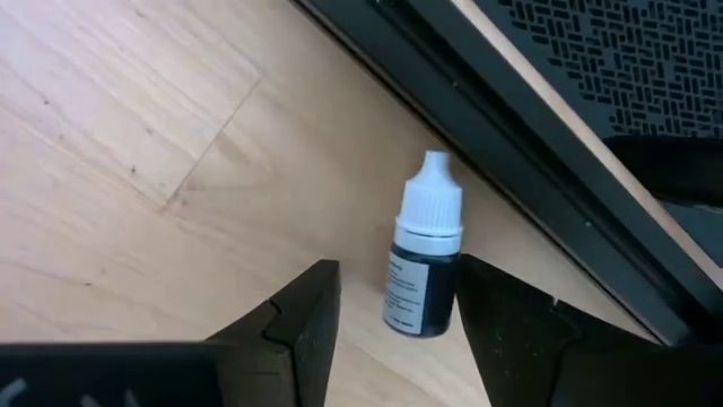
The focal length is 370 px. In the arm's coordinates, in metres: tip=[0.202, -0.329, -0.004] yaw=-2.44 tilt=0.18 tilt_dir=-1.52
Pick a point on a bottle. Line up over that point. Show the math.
Bottle: at (427, 233)
Spot straight below the gripper: (399, 267)
Gap right in the image ≈ 0.004 m
Gap up in the image ≈ 0.015 m
Image right, in the arm's axes = (cos(yaw), sin(yaw)) = (cos(-2.44), sin(-2.44)) = (-0.764, -0.645)
Image up, in the arm's axes = (-sin(yaw), cos(yaw)) = (0.645, -0.764)
Move = gap right · image right + gap up · image up = 0.004 · (-0.764, -0.645) + 0.015 · (0.645, -0.764) = (0.007, -0.014) m
Goal = tip + move = (0.202, -0.329) + (0.007, -0.014) = (0.209, -0.343) m
Distance to move = √(0.007² + (-0.014)²) = 0.016 m
Lined up to begin with (within 0.02 m)? 0.016 < 0.02, so yes
